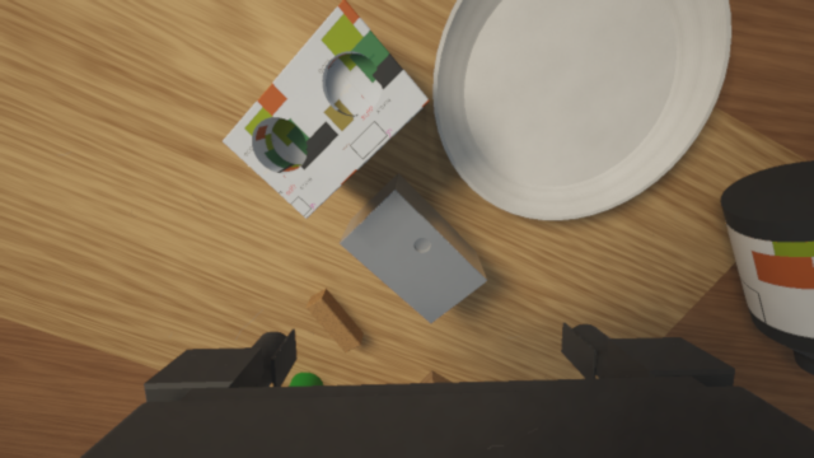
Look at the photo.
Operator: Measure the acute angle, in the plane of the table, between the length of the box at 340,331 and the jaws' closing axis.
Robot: 59°
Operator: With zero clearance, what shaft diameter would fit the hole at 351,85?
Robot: 3cm
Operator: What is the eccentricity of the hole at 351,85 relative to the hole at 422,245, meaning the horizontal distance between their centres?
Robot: 10cm
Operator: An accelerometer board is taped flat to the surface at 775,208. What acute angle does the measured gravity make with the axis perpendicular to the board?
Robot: 90°
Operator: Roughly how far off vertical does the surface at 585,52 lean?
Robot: 90°
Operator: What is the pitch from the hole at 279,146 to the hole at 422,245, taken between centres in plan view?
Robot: 10cm
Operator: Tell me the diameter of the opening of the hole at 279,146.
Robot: 3cm
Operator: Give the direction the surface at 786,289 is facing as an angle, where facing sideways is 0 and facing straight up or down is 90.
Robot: 32°
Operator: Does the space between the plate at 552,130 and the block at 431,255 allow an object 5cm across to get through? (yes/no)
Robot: no
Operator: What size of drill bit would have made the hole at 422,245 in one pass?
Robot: 1cm
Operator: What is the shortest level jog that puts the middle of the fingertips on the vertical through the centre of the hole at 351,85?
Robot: 10cm
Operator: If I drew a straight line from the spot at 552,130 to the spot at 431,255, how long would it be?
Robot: 12cm
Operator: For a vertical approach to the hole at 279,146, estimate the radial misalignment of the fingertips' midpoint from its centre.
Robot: 10cm
